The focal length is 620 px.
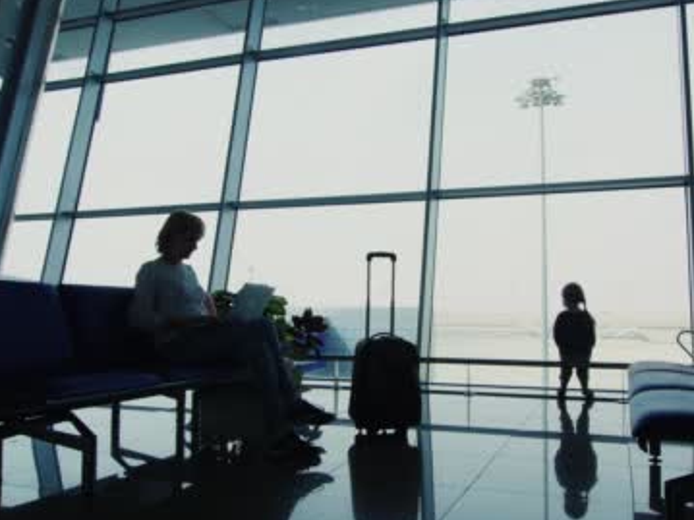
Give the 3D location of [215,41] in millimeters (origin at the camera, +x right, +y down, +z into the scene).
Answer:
(-1263, -2113, 6218)

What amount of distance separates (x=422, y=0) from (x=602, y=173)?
2628mm

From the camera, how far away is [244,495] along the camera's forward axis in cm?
217

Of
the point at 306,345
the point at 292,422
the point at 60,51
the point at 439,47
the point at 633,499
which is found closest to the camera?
the point at 633,499

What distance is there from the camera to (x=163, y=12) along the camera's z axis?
6.60 metres

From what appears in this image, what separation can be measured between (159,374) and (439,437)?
4.85 feet

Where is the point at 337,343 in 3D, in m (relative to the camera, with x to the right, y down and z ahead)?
(-0.08, 0.76, 5.61)

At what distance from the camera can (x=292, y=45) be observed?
231 inches

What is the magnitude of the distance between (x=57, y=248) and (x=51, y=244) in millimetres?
60

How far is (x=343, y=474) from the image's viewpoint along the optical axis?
2.47 meters

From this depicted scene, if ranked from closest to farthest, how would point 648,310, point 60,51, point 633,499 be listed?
1. point 633,499
2. point 648,310
3. point 60,51

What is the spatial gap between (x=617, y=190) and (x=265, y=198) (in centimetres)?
287

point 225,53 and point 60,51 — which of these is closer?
point 225,53

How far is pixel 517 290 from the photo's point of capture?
5149mm

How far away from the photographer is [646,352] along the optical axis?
5.61m

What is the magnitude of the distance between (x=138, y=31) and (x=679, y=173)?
553 centimetres

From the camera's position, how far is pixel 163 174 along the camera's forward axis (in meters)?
5.81

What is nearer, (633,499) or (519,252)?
(633,499)

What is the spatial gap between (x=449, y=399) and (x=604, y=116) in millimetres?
2604

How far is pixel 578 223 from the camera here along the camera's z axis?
484 centimetres

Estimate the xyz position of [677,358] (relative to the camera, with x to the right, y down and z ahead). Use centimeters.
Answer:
(323, 96, 583)

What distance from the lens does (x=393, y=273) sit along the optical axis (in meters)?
3.61

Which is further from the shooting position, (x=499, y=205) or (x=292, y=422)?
(x=499, y=205)
